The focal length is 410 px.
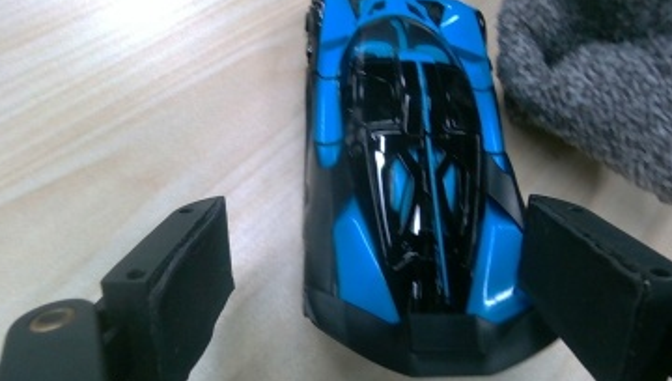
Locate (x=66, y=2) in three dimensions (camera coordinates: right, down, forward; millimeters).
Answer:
(-110, -76, 163)

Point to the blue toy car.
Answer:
(413, 185)

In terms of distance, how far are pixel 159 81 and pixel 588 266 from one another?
0.148 m

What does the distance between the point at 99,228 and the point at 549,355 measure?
147 mm

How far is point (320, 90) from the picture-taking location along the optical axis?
11.3 cm

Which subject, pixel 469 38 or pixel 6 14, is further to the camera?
pixel 6 14

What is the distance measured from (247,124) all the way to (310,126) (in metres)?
0.031

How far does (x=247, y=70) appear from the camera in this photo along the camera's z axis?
0.523 feet

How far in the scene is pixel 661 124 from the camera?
116mm

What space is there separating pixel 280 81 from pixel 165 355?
0.389 feet

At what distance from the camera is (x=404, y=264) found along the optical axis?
0.106 m

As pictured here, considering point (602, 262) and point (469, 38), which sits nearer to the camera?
point (602, 262)

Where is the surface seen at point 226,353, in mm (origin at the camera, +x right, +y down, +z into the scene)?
(-31, 47, 115)

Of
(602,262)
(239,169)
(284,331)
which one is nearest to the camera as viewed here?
(602,262)

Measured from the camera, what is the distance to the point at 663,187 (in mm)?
121

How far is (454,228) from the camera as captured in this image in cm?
11.0

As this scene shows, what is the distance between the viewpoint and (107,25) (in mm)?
160

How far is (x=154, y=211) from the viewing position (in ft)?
0.427
